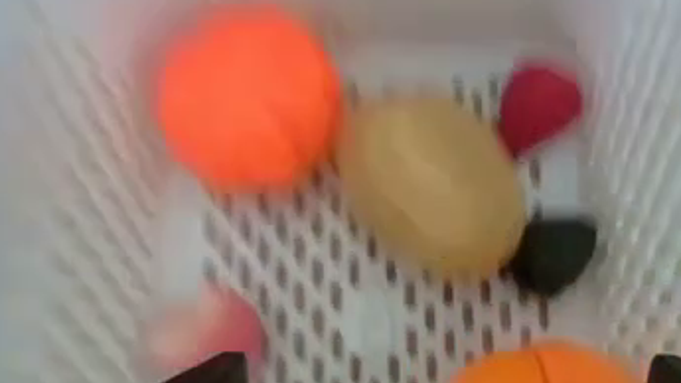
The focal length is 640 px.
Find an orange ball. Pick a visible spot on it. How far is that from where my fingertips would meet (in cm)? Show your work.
Where the fingertips would meet: at (452, 382), depth ≈ 11.0 cm
Orange ball: at (251, 97), depth ≈ 15.8 cm
Forward = object depth - fingertip depth = 15.8 - 11.0 = 4.8 cm
Right of the fingertips ≈ -4.5 cm
Down from the fingertips ≈ -6.2 cm
Total distance = √(forward² + right² + down²) = √(4.8² + (-4.5)² + (-6.2)²) = 9.0 cm
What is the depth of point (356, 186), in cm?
15.6
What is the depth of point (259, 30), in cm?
16.2
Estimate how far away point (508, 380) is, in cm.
13.6
